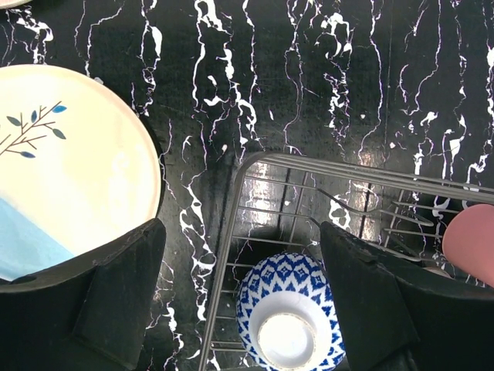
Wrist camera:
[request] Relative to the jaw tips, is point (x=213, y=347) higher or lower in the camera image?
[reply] In the camera image, point (x=213, y=347) appears lower than the jaw tips.
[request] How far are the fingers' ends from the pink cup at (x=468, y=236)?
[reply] The fingertips are 27.8 cm from the pink cup at (x=468, y=236).
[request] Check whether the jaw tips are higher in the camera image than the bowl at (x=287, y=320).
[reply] Yes.
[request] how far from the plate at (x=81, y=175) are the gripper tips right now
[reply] My estimate: 21.4 cm.
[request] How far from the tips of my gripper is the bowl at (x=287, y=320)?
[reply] I'd put it at 12.8 cm.
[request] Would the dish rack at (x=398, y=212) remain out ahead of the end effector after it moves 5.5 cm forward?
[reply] yes
